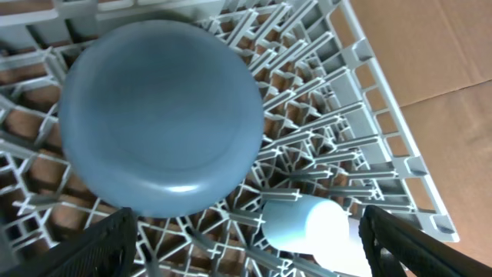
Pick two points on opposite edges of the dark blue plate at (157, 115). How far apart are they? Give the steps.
Actual size ≈ 16.9 cm
Edges: (64, 85), (257, 151)
Size in the image = sqrt((257 - 64)^2 + (151 - 85)^2) = 204 px
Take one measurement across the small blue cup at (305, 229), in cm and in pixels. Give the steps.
Actual size ≈ 6.0 cm
Edges: (305, 195), (305, 252)
Size in the image = 252 - 195 = 57 px
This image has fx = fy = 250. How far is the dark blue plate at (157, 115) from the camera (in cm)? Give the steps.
Depth = focal length * actual size / size in the image = 250 * 16.9 / 204 = 20.7 cm
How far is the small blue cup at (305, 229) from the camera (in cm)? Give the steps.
Depth = focal length * actual size / size in the image = 250 * 6.0 / 57 = 26.3 cm
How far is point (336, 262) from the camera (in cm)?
29.3
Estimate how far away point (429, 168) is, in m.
0.416
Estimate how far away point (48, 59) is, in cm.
25.0
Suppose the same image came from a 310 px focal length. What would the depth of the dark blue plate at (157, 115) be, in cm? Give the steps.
Depth = focal length * actual size / size in the image = 310 * 16.9 / 204 = 25.7 cm
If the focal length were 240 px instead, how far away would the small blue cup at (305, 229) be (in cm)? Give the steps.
Depth = focal length * actual size / size in the image = 240 * 6.0 / 57 = 25.3 cm
